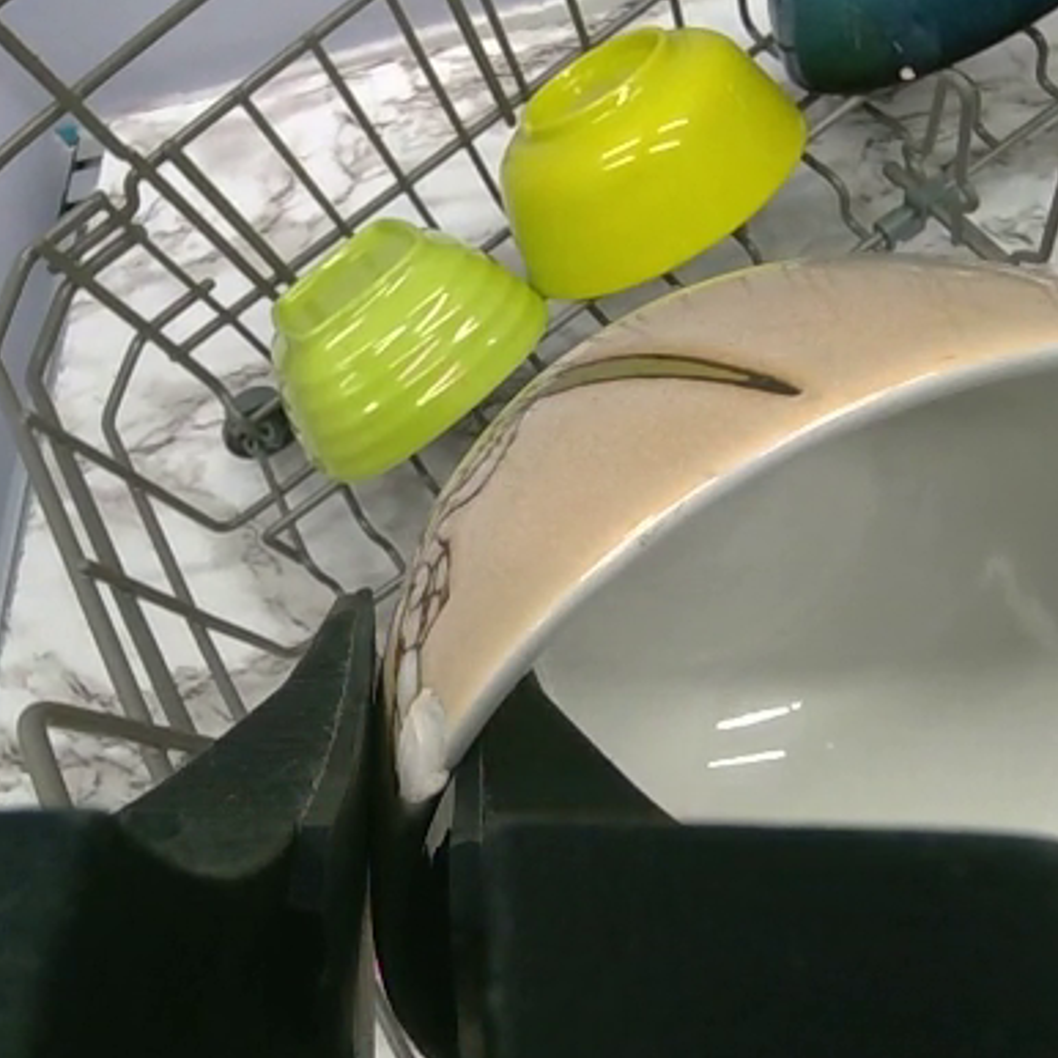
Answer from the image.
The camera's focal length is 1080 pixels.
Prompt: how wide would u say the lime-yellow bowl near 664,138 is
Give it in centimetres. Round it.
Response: 10

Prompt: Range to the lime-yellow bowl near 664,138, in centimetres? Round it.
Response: 35

